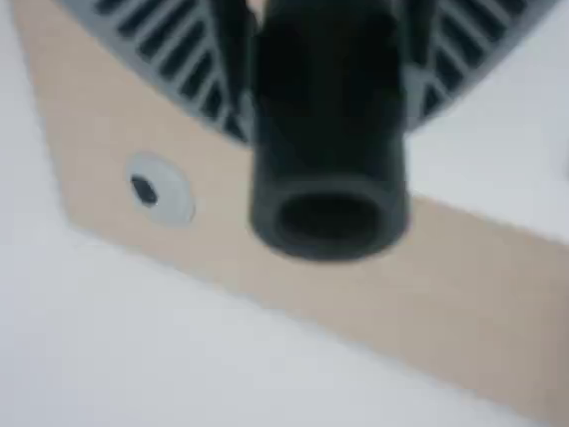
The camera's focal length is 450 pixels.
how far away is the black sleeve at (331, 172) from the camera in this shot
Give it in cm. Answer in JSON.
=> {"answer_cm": 7.4}
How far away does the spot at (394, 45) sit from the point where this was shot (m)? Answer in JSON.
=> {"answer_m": 0.087}
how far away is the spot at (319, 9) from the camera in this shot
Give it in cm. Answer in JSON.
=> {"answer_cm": 8.6}
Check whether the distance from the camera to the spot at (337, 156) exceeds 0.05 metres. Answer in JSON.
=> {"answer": true}
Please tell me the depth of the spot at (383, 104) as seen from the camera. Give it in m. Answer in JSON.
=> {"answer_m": 0.082}
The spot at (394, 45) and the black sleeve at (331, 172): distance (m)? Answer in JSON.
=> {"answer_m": 0.032}
